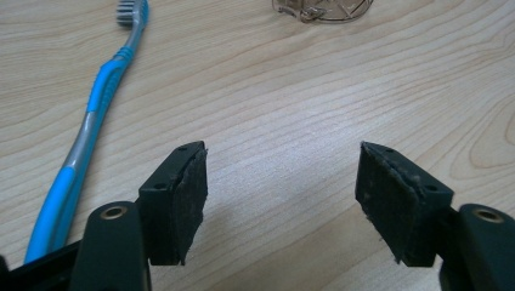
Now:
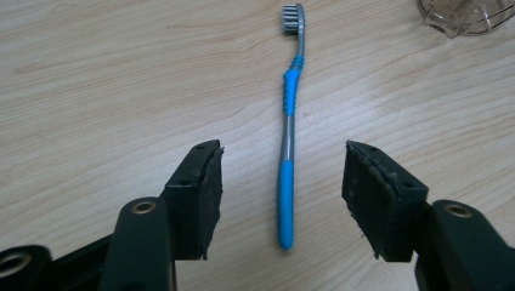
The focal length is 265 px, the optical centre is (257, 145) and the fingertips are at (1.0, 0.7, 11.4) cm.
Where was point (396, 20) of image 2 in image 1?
[256, 11]
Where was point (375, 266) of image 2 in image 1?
out of view
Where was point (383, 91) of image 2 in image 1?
[228, 81]
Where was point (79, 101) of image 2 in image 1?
out of view
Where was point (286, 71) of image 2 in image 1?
[105, 63]
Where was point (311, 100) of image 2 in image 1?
[139, 95]
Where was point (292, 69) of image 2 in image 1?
[112, 60]
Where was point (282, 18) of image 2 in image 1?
[116, 10]
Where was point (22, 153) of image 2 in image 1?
out of view
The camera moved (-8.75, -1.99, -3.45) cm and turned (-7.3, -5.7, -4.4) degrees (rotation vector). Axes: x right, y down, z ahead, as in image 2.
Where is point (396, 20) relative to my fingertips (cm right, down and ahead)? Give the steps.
Match in image 1: (256, 11)
Lens distortion: small
With the camera's turn undone = (256, 11) rotated by (7.3, 5.7, 4.4) degrees = (296, -34)
Shift in x = 296 - 396 = -100 px
Pixels from centre = 296 - 257 = 39 px
Depth = (focal length · move right - pixels from centre · move ahead) / shift = (265 · (-8.75) - 39 · (-3.45)) / (-100) = (-2318.75 - (-134.55)) / (-100) = -2184.2 / (-100) = 21.8 cm
Right of the camera ≈ 11.6 cm
Down from the camera ≈ -10.5 cm
From the fingertips = (right, down, depth) - fingertips = (11.6, -10.5, 21.8) - (1.0, 0.7, 11.4) = (10.6, -11.2, 10.4) cm
Between the fingers? no
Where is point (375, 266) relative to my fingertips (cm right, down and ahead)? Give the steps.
Match in image 1: out of view, so can't triangulate
Estimated depth ≈ 14.2 cm
Right of the camera = (x - centre x) · depth / focal length = (375 - 257) · 14.2 / 265 = 6.3 cm
Down from the camera = (y - centre y) · depth / focal length = (266 - 145) · 14.2 / 265 = 6.5 cm
From the fingertips = (right, down, depth) - fingertips = (6.3, 6.5, 14.2) - (1.0, 0.7, 11.4) = (5.3, 5.8, 2.8) cm
Between the fingers? no
